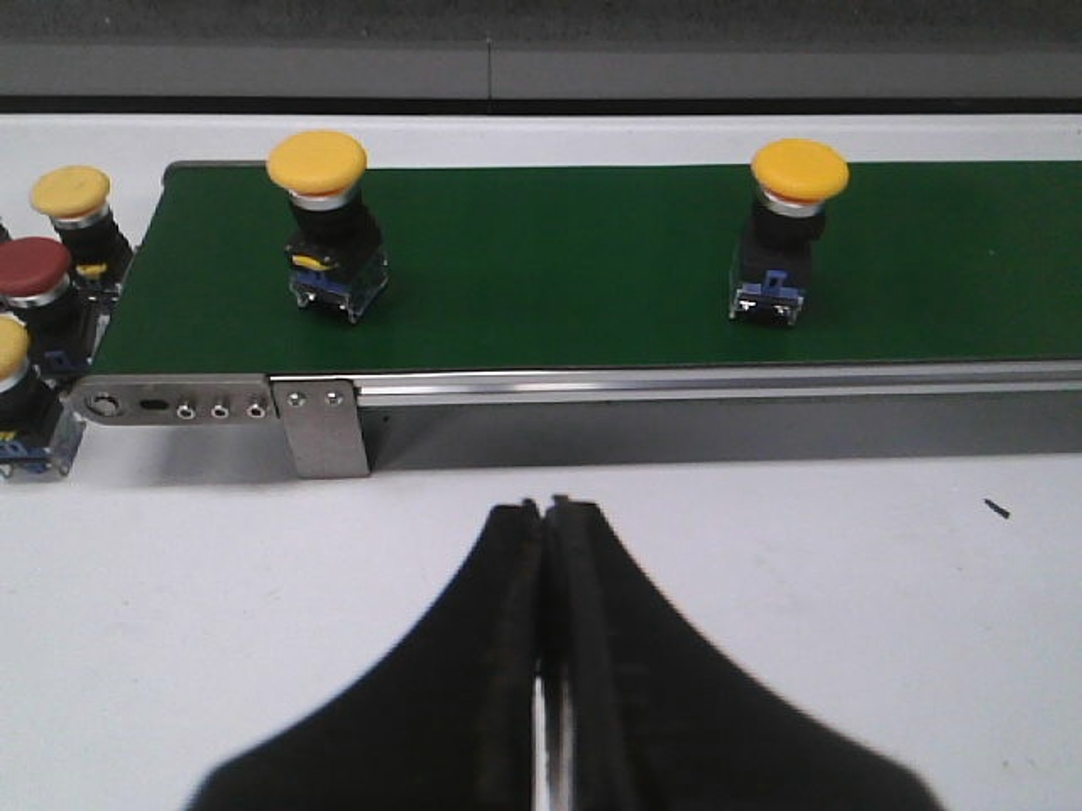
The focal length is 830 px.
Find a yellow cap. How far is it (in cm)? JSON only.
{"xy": [802, 169], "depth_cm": 34.6}
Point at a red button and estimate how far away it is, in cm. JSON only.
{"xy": [36, 262], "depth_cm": 38.1}
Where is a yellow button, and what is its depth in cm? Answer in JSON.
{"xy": [70, 193], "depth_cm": 41.9}
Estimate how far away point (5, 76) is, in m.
0.583
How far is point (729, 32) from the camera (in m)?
0.575
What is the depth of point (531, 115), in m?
0.622
